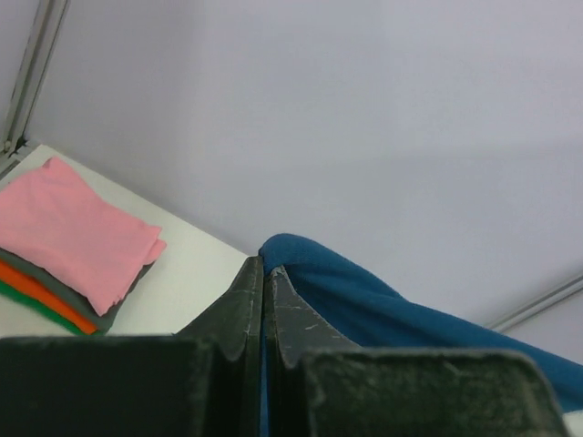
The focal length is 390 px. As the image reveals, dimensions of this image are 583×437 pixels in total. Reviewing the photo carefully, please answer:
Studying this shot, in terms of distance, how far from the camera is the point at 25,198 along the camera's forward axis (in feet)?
1.773

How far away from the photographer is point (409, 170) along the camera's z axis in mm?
803

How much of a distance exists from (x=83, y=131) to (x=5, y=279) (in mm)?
360

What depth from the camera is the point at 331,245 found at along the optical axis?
0.917 metres

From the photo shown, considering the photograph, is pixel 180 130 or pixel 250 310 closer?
pixel 250 310

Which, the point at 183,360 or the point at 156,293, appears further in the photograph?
the point at 156,293

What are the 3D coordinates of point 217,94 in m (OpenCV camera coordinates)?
(-0.136, -0.226, 0.707)

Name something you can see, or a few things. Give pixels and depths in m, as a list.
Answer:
- cloth [344, 291]: 0.168 m
- pink shirt [66, 232]: 0.549 m

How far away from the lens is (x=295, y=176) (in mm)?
809

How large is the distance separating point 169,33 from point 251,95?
0.171 m

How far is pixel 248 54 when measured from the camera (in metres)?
0.666

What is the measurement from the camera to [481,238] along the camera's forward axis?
90.4 centimetres

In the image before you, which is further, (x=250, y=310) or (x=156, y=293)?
(x=156, y=293)

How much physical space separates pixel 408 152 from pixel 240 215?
14.54 inches

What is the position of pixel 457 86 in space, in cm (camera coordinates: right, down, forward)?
(28.7, -22.9, 70.2)

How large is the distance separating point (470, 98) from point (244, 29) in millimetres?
411

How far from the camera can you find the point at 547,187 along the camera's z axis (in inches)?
32.45

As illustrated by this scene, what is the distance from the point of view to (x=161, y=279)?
2.329 ft
